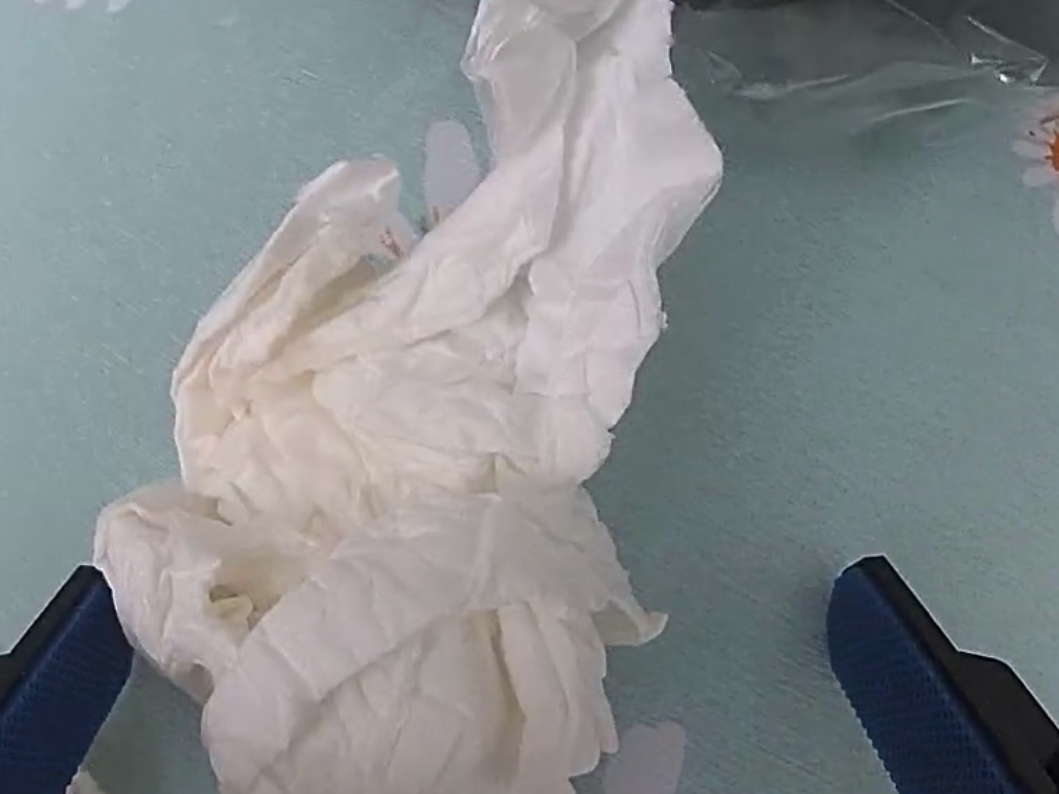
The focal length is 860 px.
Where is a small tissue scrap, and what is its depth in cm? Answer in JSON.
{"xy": [380, 574], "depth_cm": 8.3}
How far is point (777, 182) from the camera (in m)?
0.138
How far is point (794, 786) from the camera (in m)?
0.101
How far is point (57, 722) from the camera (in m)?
0.086
